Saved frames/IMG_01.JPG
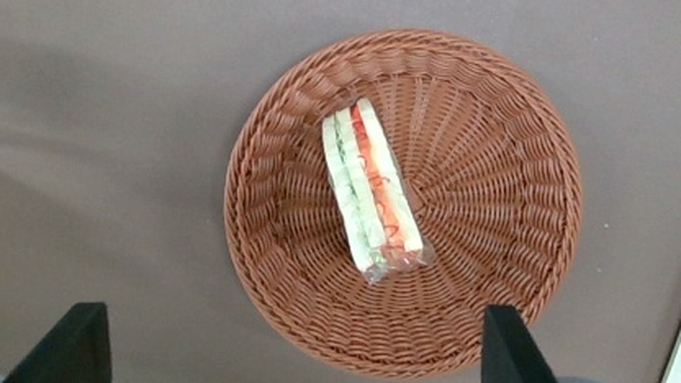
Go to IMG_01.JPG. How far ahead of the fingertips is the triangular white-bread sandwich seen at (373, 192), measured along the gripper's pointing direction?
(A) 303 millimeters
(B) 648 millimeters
A
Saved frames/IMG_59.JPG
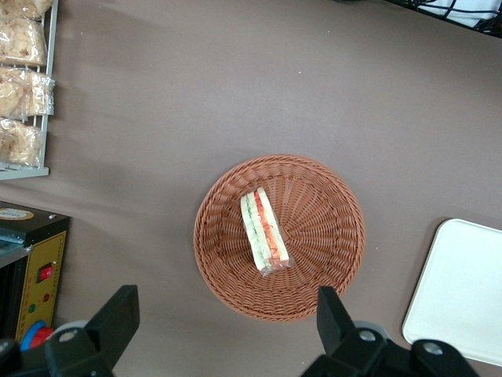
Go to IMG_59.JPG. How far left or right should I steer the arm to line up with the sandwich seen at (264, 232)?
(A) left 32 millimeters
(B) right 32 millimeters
B
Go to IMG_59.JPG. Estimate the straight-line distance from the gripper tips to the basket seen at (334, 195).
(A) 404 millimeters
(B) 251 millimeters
A
